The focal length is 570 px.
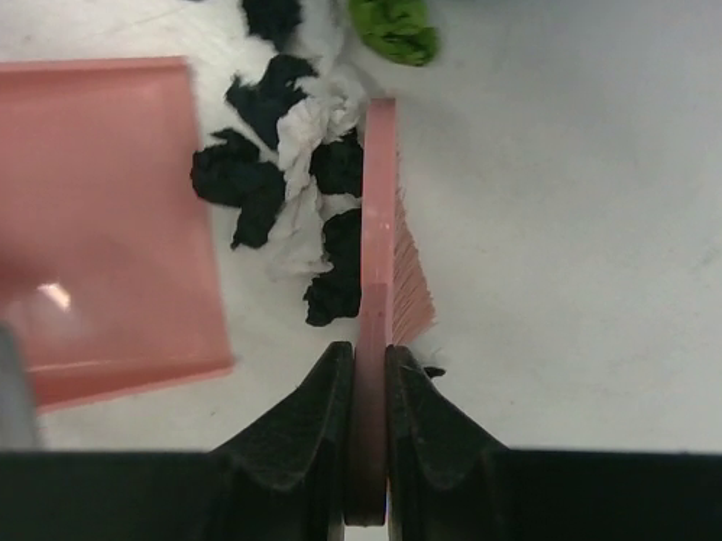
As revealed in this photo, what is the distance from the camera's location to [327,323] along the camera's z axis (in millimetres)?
282

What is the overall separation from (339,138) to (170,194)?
81 mm

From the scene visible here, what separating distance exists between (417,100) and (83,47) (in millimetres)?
147

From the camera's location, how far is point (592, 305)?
0.307 m

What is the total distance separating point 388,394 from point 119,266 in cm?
19.7

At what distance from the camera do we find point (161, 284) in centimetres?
27.0

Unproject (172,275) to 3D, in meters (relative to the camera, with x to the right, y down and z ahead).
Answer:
(-0.088, 0.002, 0.270)

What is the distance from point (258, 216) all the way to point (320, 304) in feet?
0.166

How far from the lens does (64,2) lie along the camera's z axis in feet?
0.794

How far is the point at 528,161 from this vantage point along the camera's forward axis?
0.937 ft

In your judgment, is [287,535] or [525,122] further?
[525,122]

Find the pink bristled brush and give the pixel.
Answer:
[381, 217]

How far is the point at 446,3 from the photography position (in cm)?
26.5

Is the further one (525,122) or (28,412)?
(525,122)

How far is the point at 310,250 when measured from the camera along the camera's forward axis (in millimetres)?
268

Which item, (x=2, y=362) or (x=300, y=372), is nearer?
(x=2, y=362)

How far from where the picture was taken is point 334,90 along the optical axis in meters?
0.257

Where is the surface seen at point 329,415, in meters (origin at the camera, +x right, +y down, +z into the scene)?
(-0.005, 0.024, 0.094)
